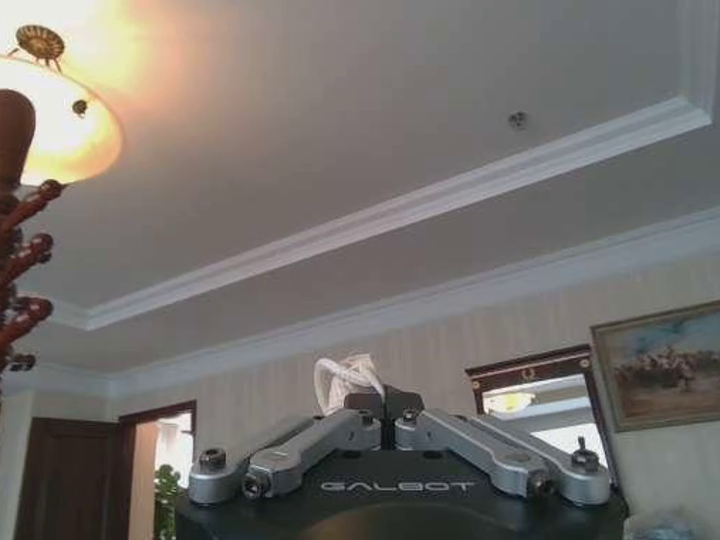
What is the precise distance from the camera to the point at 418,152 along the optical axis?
2611mm

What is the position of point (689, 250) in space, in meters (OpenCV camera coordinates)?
(1.885, -0.110, 3.187)

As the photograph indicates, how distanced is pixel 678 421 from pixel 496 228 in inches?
54.95

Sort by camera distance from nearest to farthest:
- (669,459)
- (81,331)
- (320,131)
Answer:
(320,131) < (669,459) < (81,331)

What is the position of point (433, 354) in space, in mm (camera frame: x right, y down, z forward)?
(495, 568, 3737)

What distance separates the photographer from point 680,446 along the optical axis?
2897 mm

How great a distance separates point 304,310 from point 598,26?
263.4 centimetres

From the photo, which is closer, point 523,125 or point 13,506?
point 523,125

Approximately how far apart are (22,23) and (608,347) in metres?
3.155

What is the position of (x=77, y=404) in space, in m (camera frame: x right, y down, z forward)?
(-2.449, 1.165, 4.744)

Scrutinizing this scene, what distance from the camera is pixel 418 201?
293.1 centimetres

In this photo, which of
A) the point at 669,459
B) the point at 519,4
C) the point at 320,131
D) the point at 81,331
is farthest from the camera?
the point at 81,331

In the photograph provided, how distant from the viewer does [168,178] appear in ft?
8.496

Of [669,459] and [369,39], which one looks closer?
[369,39]

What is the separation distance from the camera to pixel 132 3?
1.716m

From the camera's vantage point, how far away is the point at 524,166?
2.708 metres

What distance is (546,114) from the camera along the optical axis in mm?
2435

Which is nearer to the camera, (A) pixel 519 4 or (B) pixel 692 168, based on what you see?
(A) pixel 519 4

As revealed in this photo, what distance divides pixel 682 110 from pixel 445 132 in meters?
1.033

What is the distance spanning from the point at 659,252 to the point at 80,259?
3.402 meters

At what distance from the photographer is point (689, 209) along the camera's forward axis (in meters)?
3.123

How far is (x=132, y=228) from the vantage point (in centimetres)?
297.2

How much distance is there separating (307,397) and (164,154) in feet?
7.342
